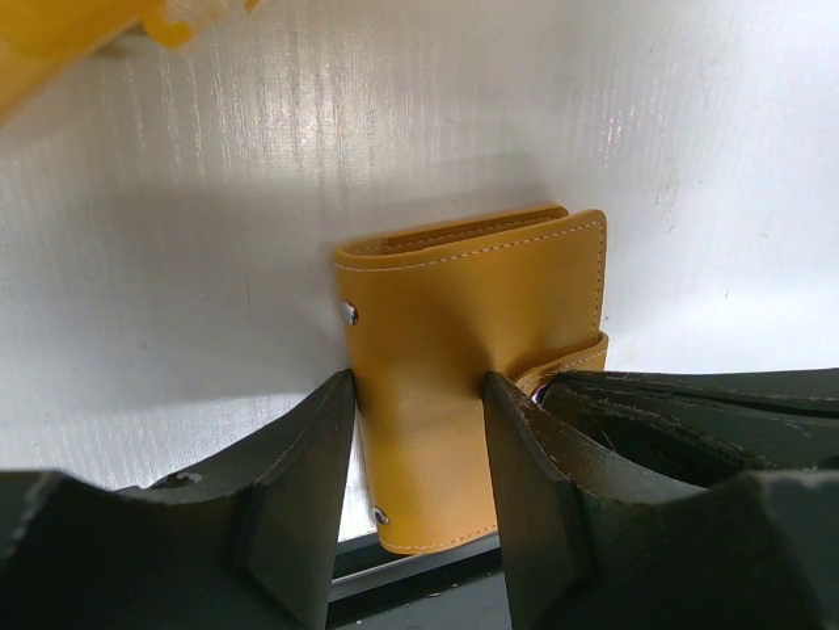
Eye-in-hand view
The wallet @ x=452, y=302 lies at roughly 134 mm from the camera.
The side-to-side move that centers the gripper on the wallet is 9 mm to the right.
